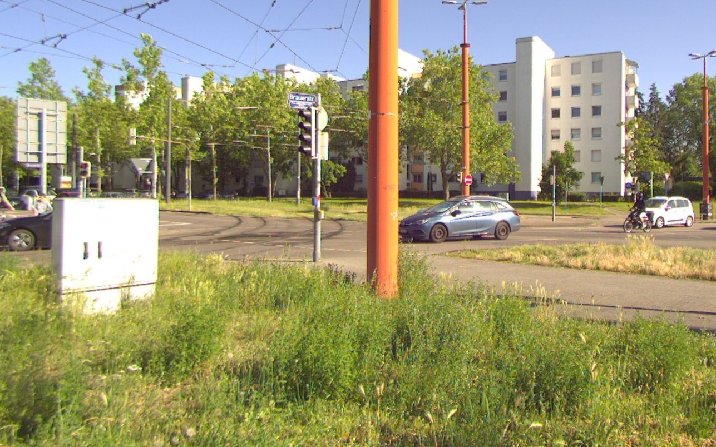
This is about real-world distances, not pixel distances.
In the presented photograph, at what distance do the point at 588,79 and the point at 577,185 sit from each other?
13.4 meters

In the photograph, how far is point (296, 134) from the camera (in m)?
12.7

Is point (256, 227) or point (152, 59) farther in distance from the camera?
point (152, 59)

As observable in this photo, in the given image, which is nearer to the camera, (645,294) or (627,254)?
(645,294)

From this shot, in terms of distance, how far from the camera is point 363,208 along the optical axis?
7.68 m

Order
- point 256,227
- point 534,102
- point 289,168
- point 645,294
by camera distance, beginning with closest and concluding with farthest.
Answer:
1. point 645,294
2. point 256,227
3. point 534,102
4. point 289,168

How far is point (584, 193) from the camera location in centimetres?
6837

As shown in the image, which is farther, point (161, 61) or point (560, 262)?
point (161, 61)

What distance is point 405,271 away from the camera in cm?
677

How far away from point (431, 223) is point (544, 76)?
196 feet

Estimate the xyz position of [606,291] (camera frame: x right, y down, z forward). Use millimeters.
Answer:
(3835, 1010, 8183)

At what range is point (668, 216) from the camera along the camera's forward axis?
28609mm

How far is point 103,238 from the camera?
719 cm

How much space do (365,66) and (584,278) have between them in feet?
17.3

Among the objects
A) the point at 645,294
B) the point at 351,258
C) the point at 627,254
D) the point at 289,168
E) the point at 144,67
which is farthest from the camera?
the point at 289,168

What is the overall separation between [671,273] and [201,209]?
34536mm

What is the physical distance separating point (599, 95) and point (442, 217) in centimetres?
5792

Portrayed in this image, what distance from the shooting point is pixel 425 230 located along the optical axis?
18.7m

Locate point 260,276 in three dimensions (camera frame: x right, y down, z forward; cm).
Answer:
(-131, 69, 769)

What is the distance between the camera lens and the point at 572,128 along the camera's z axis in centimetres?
6894

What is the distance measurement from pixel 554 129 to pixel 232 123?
136 feet

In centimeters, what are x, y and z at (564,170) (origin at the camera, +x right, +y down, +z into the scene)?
(2270, -555, 5808)

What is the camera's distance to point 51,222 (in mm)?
6939
